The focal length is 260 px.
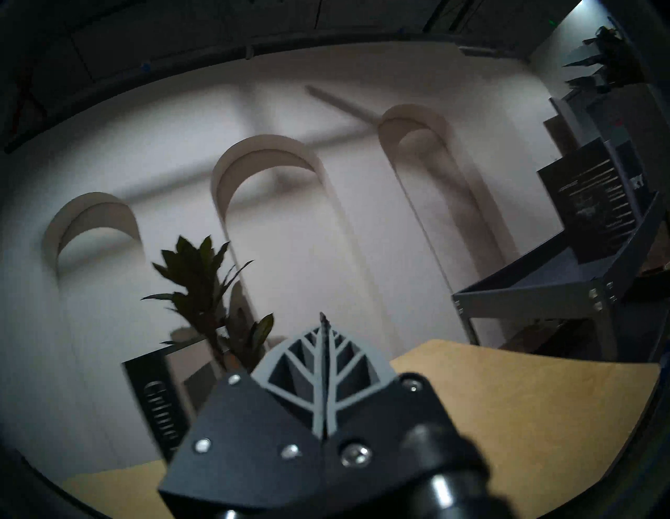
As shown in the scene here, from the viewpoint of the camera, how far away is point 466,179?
7.143ft

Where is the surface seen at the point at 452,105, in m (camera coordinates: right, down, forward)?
(1.144, -1.409, 2.154)

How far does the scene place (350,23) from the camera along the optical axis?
3.501 m

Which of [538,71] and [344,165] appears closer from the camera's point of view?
[344,165]

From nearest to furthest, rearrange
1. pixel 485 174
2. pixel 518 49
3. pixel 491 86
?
1. pixel 485 174
2. pixel 491 86
3. pixel 518 49

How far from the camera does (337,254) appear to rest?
1855 millimetres

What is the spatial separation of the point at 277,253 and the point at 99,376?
4.807 ft

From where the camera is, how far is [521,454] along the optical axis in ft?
0.733

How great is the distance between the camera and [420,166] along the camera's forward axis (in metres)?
2.165

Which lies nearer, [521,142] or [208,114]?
[208,114]

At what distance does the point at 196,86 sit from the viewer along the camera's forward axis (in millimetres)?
1736

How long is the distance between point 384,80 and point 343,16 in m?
2.548

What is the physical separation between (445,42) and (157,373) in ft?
11.924

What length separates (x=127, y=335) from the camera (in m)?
1.473

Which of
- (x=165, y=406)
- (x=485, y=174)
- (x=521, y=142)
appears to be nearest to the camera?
(x=165, y=406)

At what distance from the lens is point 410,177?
2.121 metres

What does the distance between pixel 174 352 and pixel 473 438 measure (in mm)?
379

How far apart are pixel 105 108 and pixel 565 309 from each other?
2.709 meters

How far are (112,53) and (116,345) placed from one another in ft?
11.849

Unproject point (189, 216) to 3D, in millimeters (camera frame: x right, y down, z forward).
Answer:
(-867, -257, 1531)

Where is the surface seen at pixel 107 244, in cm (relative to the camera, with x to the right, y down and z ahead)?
(-152.9, -8.9, 156.0)

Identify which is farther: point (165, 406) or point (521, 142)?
point (521, 142)

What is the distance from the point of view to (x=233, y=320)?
1.416 m
